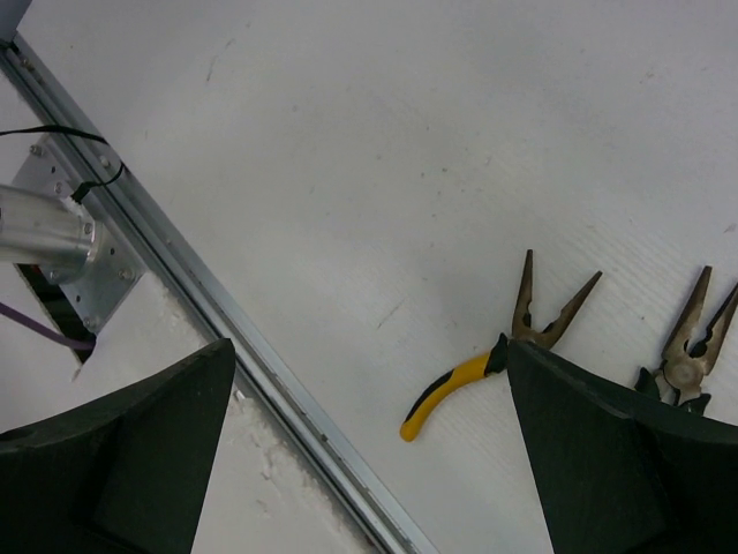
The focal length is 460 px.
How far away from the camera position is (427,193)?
12.40 inches

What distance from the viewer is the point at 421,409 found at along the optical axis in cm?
29.7

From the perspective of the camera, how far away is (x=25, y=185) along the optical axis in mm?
459

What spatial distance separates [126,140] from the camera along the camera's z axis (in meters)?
0.423

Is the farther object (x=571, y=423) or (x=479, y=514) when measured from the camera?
(x=479, y=514)

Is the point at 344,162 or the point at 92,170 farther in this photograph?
the point at 92,170

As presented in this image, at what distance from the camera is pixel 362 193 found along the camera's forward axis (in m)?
0.332

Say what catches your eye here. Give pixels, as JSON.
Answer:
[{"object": "metal rail", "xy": [231, 336]}]

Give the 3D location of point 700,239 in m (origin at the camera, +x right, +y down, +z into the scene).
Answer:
(0.185, -0.023, 0.255)

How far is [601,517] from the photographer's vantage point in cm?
8.8

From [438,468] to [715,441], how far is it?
0.851 ft

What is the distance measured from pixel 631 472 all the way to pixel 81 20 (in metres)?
0.590

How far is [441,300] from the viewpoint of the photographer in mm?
307

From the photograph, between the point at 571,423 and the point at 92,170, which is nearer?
the point at 571,423

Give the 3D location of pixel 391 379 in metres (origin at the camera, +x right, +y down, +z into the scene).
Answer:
(0.012, 0.069, 0.317)

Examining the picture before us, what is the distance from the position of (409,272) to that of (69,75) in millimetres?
418

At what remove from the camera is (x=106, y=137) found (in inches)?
17.06

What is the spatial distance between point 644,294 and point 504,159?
11.9 cm
